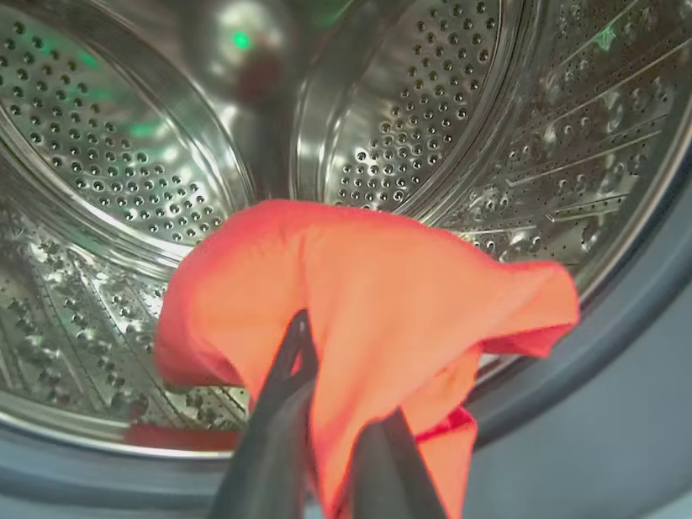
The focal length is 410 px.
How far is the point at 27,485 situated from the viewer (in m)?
0.177

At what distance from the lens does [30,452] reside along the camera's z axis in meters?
0.190

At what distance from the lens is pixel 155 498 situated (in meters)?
0.197

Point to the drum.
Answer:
[107,145]

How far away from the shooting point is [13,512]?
16.4 centimetres

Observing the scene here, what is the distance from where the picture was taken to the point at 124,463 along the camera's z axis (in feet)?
0.684

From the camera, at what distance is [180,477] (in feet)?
0.668

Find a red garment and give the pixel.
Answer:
[393,279]

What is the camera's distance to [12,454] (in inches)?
7.21
